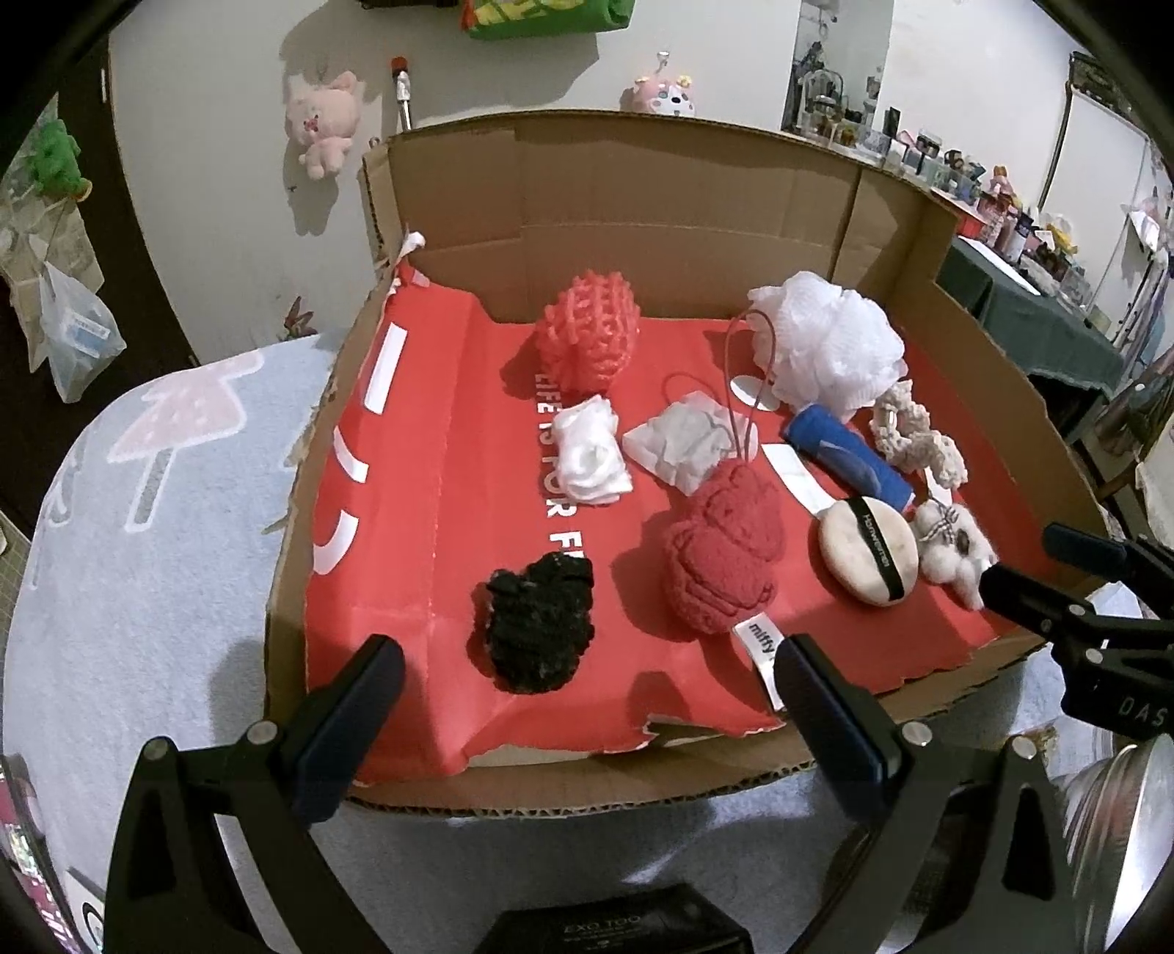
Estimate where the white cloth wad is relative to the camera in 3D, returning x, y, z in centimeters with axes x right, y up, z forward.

[0.1, 2.5, 18.4]

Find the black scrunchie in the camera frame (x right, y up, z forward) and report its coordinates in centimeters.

[-1.5, -3.4, 13.2]

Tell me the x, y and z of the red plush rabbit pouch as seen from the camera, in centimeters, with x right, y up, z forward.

[4.4, -1.6, 14.2]

